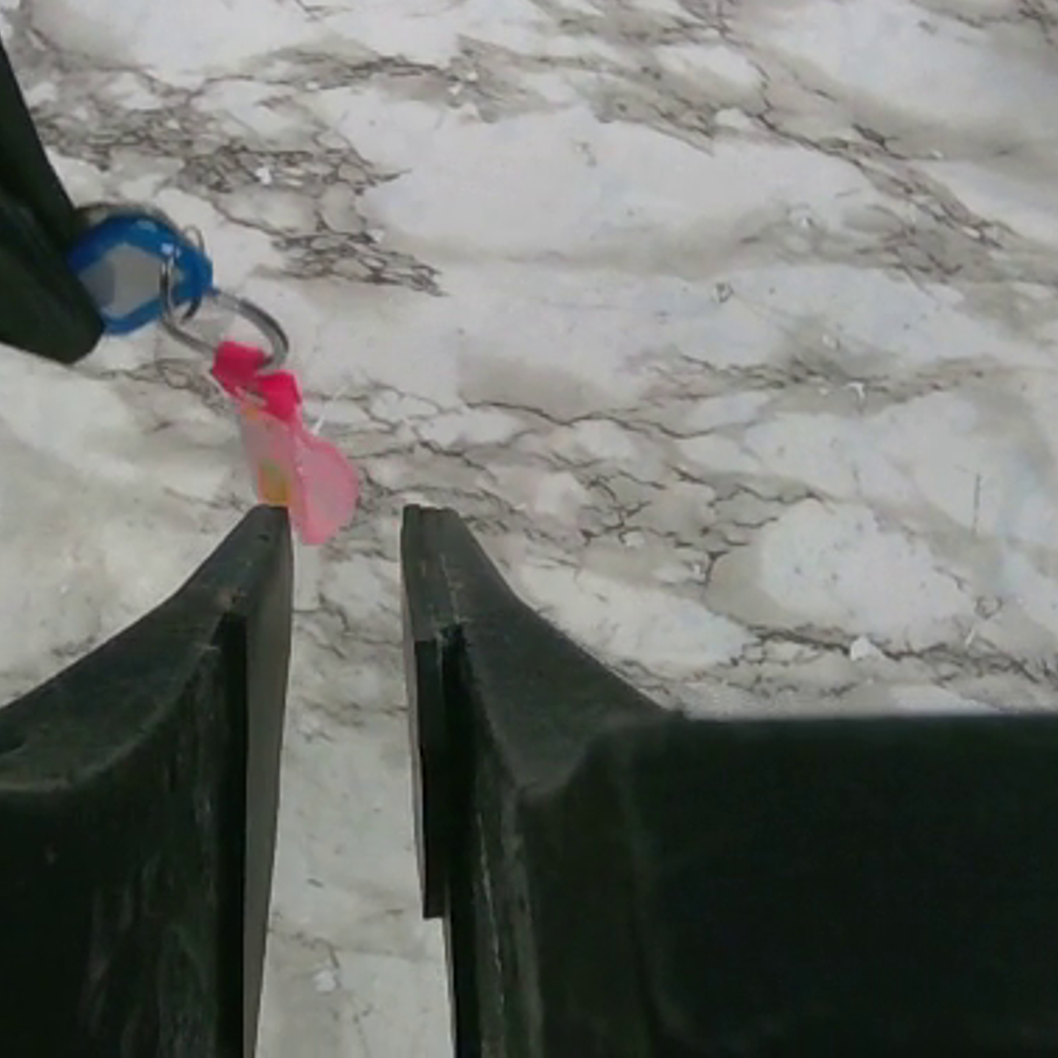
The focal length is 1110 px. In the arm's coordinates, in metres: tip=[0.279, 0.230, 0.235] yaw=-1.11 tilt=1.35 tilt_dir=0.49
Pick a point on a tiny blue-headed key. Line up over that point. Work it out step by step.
Tiny blue-headed key: pixel (121, 258)
Spot straight below the gripper: (443, 762)
Gap right in the picture ≈ -0.043 m
Gap up in the picture ≈ 0.057 m
Picture right, in the arm's axes = (cos(yaw), sin(yaw)) = (cos(-1.11), sin(-1.11)) = (0.445, -0.896)
Picture up, in the arm's axes = (-sin(yaw), cos(yaw)) = (0.896, 0.445)
Move = gap right · picture right + gap up · picture up = -0.043 · (0.445, -0.896) + 0.057 · (0.896, 0.445) = (0.032, 0.064) m
Target = tip + move = (0.279, 0.230) + (0.032, 0.064) = (0.311, 0.294) m
Length of the move = √(0.032² + 0.064²) = 0.072 m
Lined up already (within 0.02 m)? 0.072 ≥ 0.02, so no
